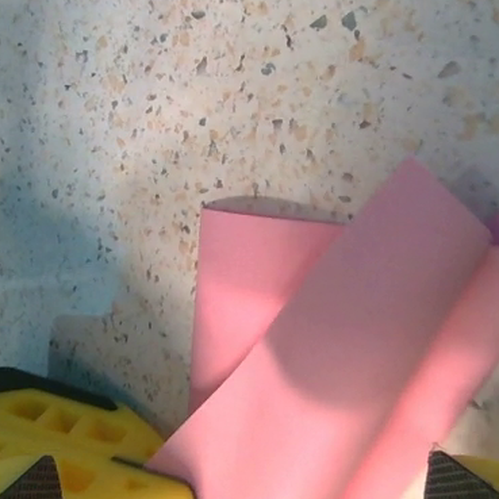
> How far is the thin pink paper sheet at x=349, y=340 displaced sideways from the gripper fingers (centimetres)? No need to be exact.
Around 2 cm right.
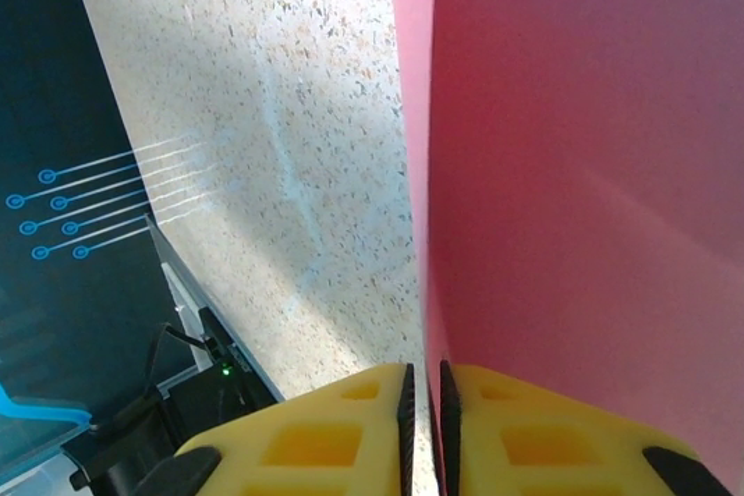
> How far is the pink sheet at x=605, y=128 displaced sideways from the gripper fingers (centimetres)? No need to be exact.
Around 3 cm right.
